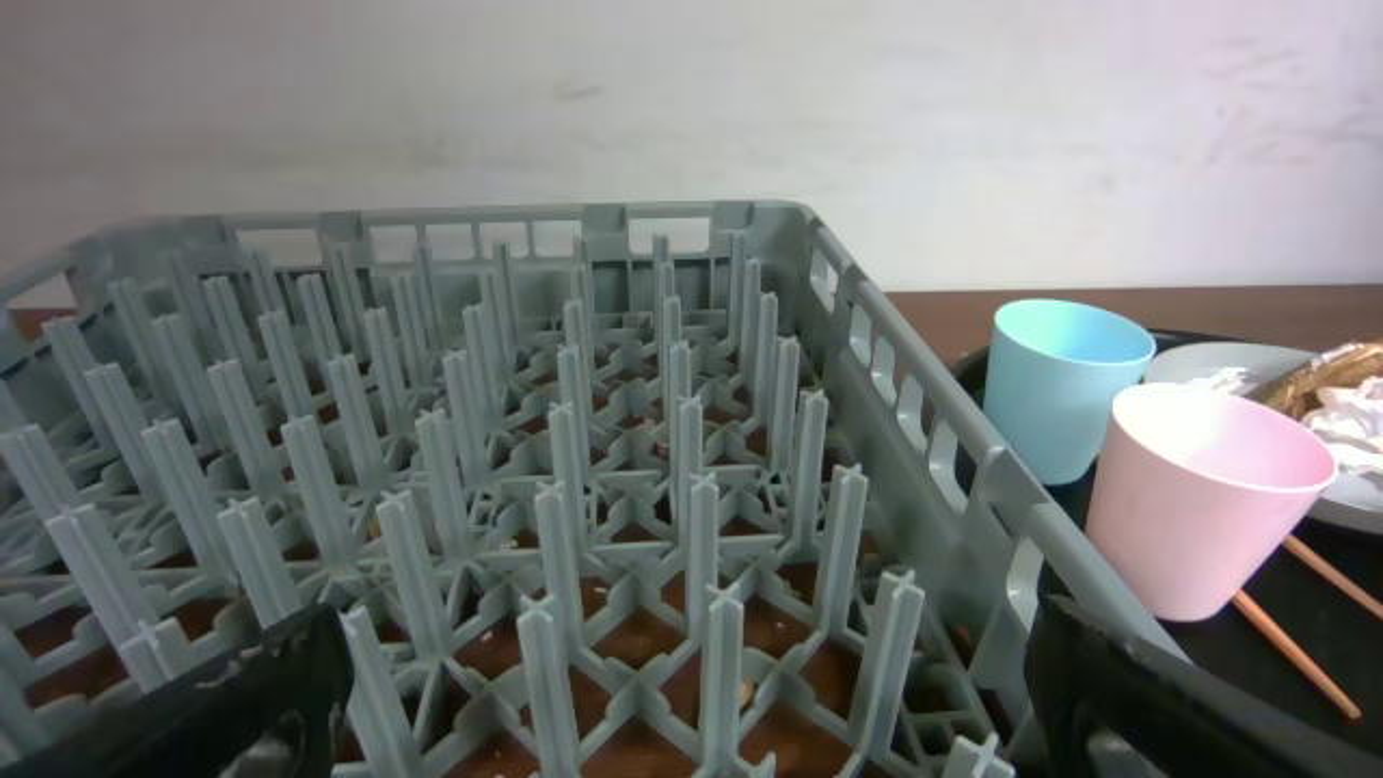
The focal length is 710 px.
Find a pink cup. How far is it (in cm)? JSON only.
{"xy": [1260, 467], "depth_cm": 29.1}
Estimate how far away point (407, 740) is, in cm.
23.2
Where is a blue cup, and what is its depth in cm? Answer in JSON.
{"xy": [1072, 387], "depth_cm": 34.7}
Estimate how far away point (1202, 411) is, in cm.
31.1
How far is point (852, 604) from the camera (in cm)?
30.2
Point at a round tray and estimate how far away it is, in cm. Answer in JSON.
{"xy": [1332, 627], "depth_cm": 30.0}
